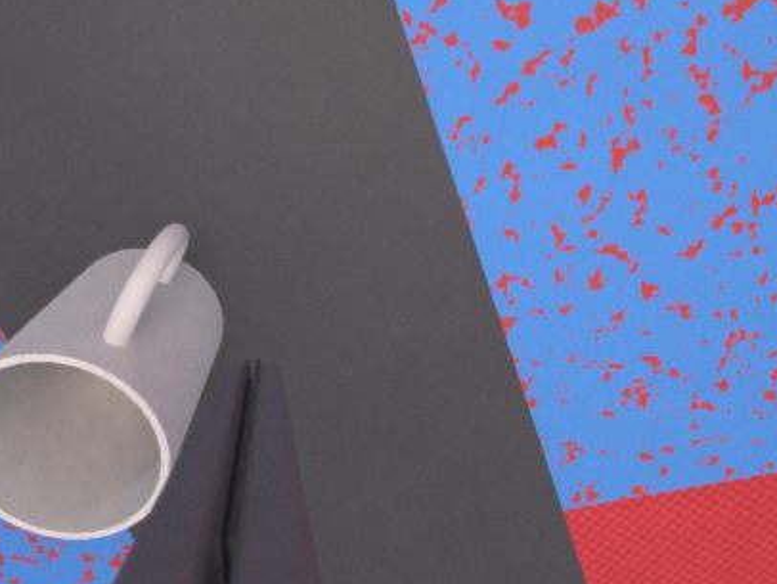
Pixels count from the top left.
What's the distance between the gripper's fingertips and the mug at <73, 420>? 21.5 cm in a straight line.
What's the distance between the gripper's fingertips and the spot at <0, 33>? 24.2 cm in a straight line.
What's the distance between the gripper's fingertips and the spot at <435, 512>? 29.2 cm in a straight line.
What's the distance between the gripper's fingertips and the spot at <343, 249>? 19.6 cm in a straight line.
